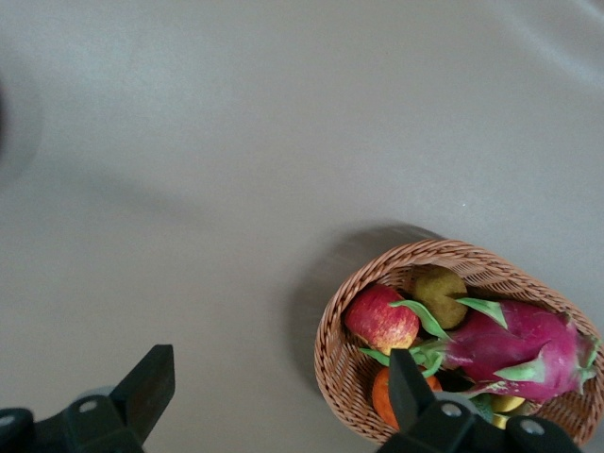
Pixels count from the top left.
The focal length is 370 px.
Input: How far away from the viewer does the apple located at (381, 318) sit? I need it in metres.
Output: approximately 0.351 m
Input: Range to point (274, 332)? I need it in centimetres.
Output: approximately 43.7 cm
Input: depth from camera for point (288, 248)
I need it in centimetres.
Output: approximately 41.8 cm
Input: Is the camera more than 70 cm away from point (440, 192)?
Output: no
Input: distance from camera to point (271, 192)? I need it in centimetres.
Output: approximately 40.5 cm
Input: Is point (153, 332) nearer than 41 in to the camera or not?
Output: yes
